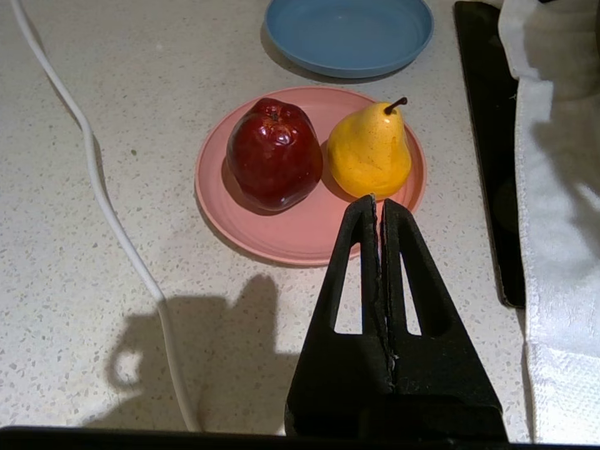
> Tell me the distance from the viewpoint to the surface at <183, 124>. Give it in cm.
~42.1 centimeters
> The surface at <109, 192> is how far from the camera (cm)?
~37.6 centimeters
> How much distance separates the camera from the surface at <164, 406> (cm)?
~27.6 centimeters
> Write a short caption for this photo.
A black gripper reaches toward fruit on a plate on a speckled counter.
> Farther one, the surface at <589, 75> or the white towel at <582, 262>?
the surface at <589, 75>
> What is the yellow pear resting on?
A pink plate
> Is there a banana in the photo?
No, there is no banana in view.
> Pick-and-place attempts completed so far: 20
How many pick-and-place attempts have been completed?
20 attempts
